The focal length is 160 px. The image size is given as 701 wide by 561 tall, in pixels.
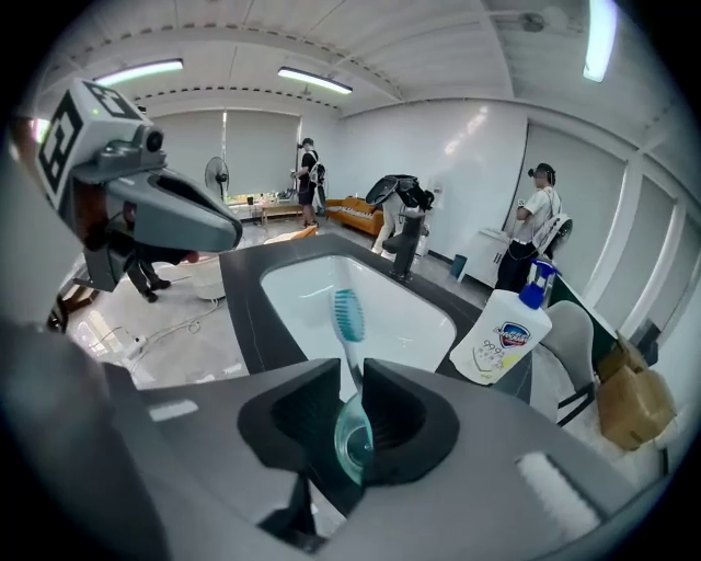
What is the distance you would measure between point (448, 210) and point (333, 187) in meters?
3.187

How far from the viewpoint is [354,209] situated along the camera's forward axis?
11.439 ft

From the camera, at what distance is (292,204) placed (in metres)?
3.308

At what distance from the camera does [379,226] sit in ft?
9.250

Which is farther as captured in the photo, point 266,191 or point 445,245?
point 266,191

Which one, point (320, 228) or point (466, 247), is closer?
point (466, 247)

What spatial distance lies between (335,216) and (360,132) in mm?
2055

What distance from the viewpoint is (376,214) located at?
8.939 feet

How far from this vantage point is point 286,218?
3724mm

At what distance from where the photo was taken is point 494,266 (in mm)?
1661

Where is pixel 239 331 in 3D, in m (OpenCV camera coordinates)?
(-0.186, 0.088, 0.234)

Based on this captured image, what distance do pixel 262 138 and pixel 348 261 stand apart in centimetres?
426.5

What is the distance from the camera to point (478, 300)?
5.658 ft

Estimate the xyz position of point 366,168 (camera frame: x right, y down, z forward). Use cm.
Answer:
(30.9, -242.2, 325.3)

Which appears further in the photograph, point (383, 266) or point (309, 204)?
point (309, 204)

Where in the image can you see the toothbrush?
(348, 318)

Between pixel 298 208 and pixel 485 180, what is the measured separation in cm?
343.0

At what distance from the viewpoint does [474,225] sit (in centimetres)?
207.5
